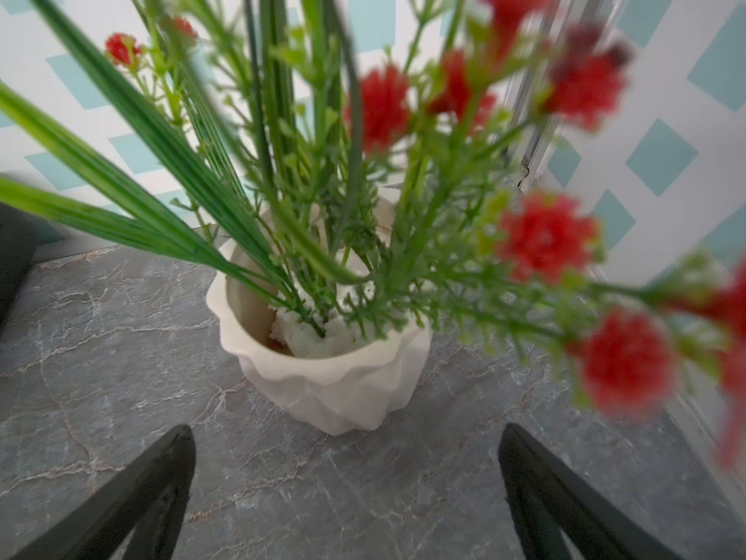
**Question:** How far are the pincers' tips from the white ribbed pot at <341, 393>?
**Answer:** 1.6cm away.

